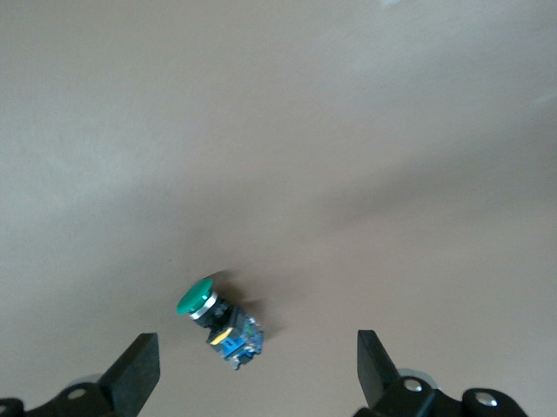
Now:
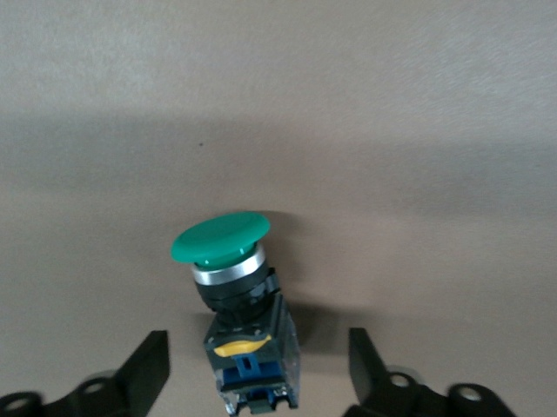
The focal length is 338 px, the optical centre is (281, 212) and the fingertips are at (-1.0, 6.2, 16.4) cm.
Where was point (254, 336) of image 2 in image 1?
[223, 330]
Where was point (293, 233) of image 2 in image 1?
[228, 277]
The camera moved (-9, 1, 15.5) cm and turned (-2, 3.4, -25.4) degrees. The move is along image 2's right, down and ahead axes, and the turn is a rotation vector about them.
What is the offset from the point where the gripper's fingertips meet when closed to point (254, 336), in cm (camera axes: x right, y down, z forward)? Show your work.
Match in image 1: (223, 330)
Lens distortion: small
Without the rotation = (223, 330) rotated by (2, -3.4, 25.4) degrees = (160, 278)
Parallax in x = 160 − 254 = -94 px
Pixels from centre = 160 − 281 = -121 px
Depth = (focal length × move right − pixels from centre × move ahead) / parallax = (338 × (-9) − (-121) × 15.5) / (-94) = (-3042 − (-1875.5)) / (-94) = -1166.5 / (-94) = 12.4 cm
Right of the camera = (x − centre x) × depth / focal length = (254 − 281) × 12.4 / 338 = -1.0 cm
Down from the camera = (y − centre y) × depth / focal length = (336 − 212) × 12.4 / 338 = 4.5 cm
From the fingertips = (right, down, depth) − fingertips = (-1.0, 4.5, 12.4) − (-1.0, 6.2, 16.4) = (0.0, -1.7, -4.0) cm
Would closing now pinch that exact spot? no
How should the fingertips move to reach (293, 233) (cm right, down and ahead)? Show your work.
Match in image 1: (228, 277)
Lens distortion: small
Without the rotation = (228, 277) rotated by (2, -3.4, 25.4) degrees = (188, 232)
Parallax in x = 188 − 293 = -105 px
Pixels from centre = 188 − 281 = -93 px
Depth = (focal length × move right − pixels from centre × move ahead) / parallax = (338 × (-9) − (-93) × 15.5) / (-105) = (-3042 − (-1441.5)) / (-105) = -1600.5 / (-105) = 15.2 cm
Right of the camera = (x − centre x) × depth / focal length = (293 − 281) × 15.2 / 338 = 0.5 cm
Down from the camera = (y − centre y) × depth / focal length = (233 − 212) × 15.2 / 338 = 0.9 cm
From the fingertips = (right, down, depth) − fingertips = (0.5, 0.9, 15.2) − (-1.0, 6.2, 16.4) = (1.5, -5.3, -1.2) cm
Would closing now pinch that exact spot? no
